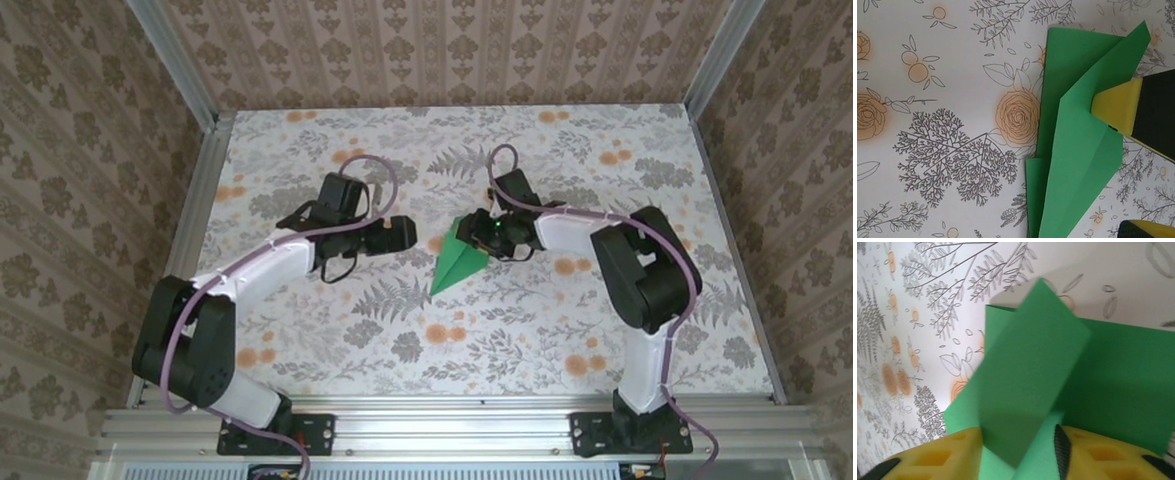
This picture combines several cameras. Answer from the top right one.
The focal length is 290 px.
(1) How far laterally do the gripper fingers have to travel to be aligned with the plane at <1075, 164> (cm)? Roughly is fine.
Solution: 7 cm to the right, roughly.
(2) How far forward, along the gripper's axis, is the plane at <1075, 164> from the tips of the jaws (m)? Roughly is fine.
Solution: 0.11 m from the fingertips.
